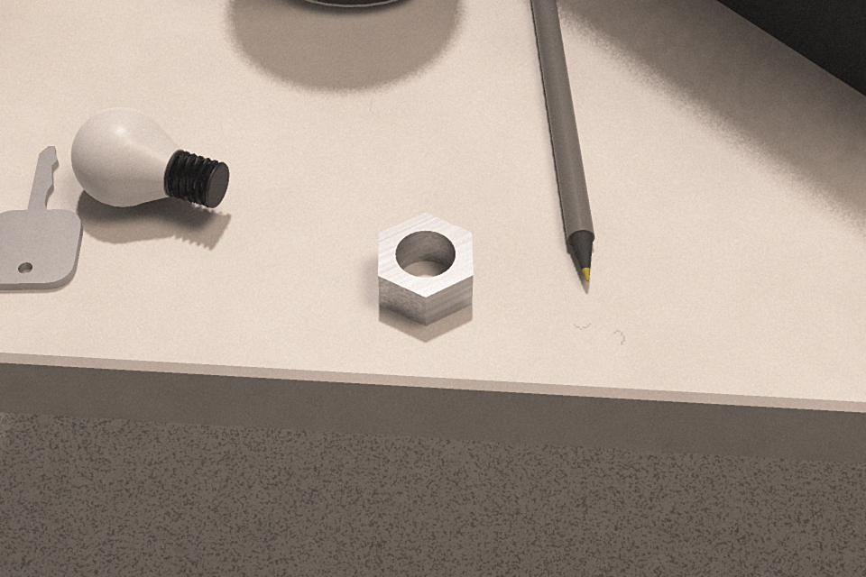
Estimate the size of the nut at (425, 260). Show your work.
Actual span ≈ 3.2 cm
Edge pixels: (425, 213), (425, 325)
Span in pixels = 325 - 213 = 112 px
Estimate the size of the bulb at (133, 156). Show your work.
Actual span ≈ 3.8 cm
Edge pixels: (71, 156), (209, 158)
Span in pixels = √((209 - 71)² + (158 - 156)²) = 138 px
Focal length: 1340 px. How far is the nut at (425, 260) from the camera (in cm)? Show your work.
Depth = focal length × actual span / span in pixels = 1340 × 3.2 / 112 = 38.3 cm
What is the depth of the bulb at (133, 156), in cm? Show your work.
Depth = focal length × actual span / span in pixels = 1340 × 3.8 / 138 = 36.9 cm
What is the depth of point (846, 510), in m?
1.23
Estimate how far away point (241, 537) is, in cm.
121.0
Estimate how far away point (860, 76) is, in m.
0.42
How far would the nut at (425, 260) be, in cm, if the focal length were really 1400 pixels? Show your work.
Depth = focal length × actual span / span in pixels = 1400 × 3.2 / 112 = 40.0 cm
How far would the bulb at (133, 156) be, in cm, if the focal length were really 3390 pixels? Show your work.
Depth = focal length × actual span / span in pixels = 3390 × 3.8 / 138 = 93.3 cm
